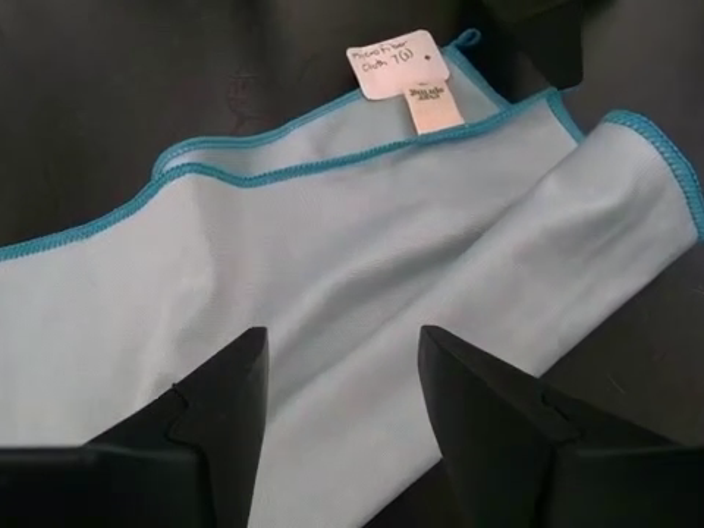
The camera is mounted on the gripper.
Query: real length of the white tag? Tell me briefly.
Result: The estimated length of the white tag is 0.048 metres.
Query: From where this photo was taken, how far away is the white tag? Tell me briefly.
Result: From where the picture was taken, the white tag is about 0.258 metres away.
